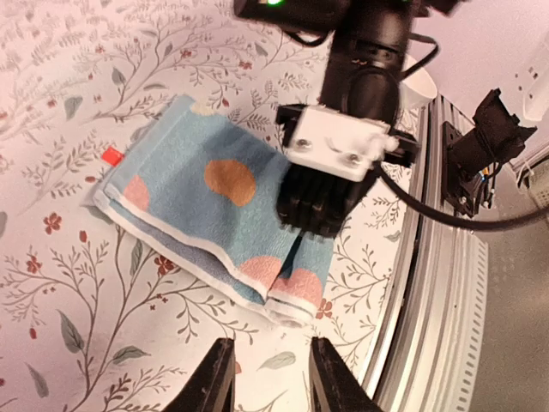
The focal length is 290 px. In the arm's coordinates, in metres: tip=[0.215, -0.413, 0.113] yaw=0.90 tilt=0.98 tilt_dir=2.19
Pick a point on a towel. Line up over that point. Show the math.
Towel: pixel (193, 189)
Where the gripper would land: (210, 344)
Offset right in the picture ~ -0.025 m
Offset up in the picture ~ 0.113 m
Picture right, in the arm's axes = (cos(yaw), sin(yaw)) = (cos(0.90), sin(0.90)) = (0.622, 0.783)
Picture up, in the arm's axes = (-sin(yaw), cos(yaw)) = (-0.783, 0.622)
Move = offset right * picture right + offset up * picture up = -0.025 * (0.622, 0.783) + 0.113 * (-0.783, 0.622) = (-0.104, 0.051) m
Target = tip + move = (0.215, -0.413) + (-0.104, 0.051) = (0.111, -0.362) m
Distance to move = sqrt((-0.104)**2 + 0.051**2) = 0.116 m
Lined up before moving (within 0.02 m)? 0.116 >= 0.02, so no
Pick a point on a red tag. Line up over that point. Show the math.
Red tag: pixel (111, 156)
Where the gripper would land: (210, 344)
Offset right in the picture ~ -0.099 m
Offset up in the picture ~ 0.140 m
Picture right, in the arm's axes = (cos(yaw), sin(yaw)) = (cos(0.90), sin(0.90)) = (0.622, 0.783)
Picture up, in the arm's axes = (-sin(yaw), cos(yaw)) = (-0.783, 0.622)
Move = offset right * picture right + offset up * picture up = -0.099 * (0.622, 0.783) + 0.140 * (-0.783, 0.622) = (-0.171, 0.010) m
Target = tip + move = (0.215, -0.413) + (-0.171, 0.010) = (0.044, -0.403) m
Distance to move = sqrt((-0.171)**2 + 0.010**2) = 0.171 m
Lined up before moving (within 0.02 m)? 0.171 >= 0.02, so no
